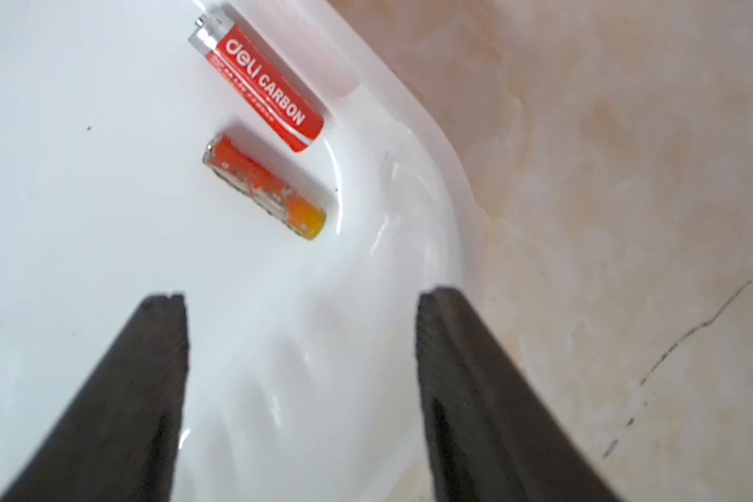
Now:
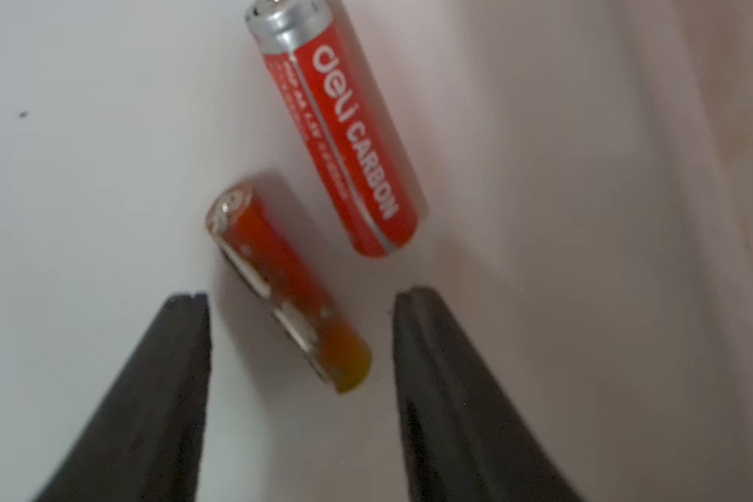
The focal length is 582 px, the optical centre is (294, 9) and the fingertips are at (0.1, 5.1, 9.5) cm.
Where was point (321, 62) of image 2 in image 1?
[231, 49]
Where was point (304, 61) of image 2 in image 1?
[223, 51]
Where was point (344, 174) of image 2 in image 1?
[266, 106]
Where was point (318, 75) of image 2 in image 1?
[232, 56]
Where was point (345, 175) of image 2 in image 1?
[267, 107]
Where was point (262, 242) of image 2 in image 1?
[234, 159]
